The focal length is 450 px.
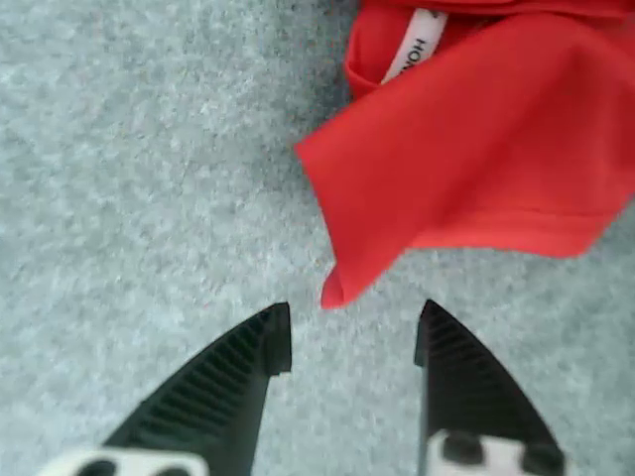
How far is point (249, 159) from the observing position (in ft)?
0.51

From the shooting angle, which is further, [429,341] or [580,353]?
[580,353]

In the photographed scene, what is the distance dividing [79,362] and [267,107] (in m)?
0.13

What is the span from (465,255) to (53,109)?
0.15 metres

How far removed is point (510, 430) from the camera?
81 mm

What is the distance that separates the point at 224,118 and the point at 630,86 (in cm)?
12.4

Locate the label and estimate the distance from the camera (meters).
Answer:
[412, 45], 0.138 meters

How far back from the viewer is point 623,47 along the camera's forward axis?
134 millimetres

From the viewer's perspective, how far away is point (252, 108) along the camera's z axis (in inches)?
5.86

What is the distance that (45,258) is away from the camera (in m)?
0.17

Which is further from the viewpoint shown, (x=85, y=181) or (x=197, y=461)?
(x=85, y=181)

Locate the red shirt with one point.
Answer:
(476,149)

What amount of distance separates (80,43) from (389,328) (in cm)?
14.6

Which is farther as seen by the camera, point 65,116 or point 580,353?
point 580,353

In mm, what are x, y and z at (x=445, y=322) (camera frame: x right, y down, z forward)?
(34, 22, 118)

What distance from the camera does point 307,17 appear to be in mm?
139

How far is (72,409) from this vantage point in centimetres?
19.3

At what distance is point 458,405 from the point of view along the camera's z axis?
88 millimetres

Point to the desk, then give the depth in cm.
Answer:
[150,149], 15.4 cm

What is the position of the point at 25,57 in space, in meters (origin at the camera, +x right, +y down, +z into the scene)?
(-0.095, -0.060, 0.146)
